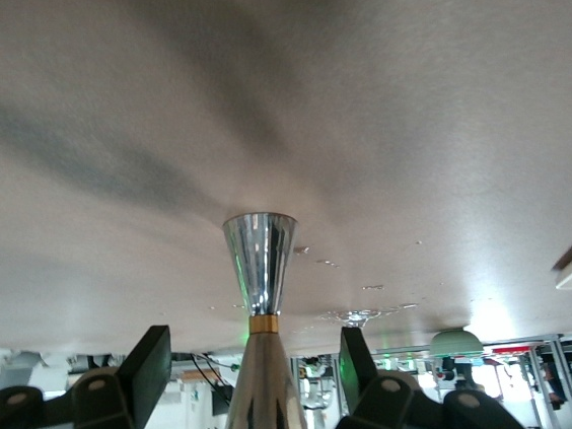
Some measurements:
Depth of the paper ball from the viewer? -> can't see any paper ball
Can you estimate how far the jigger at (261, 267) is from point (229, 33)? -> 0.125 m
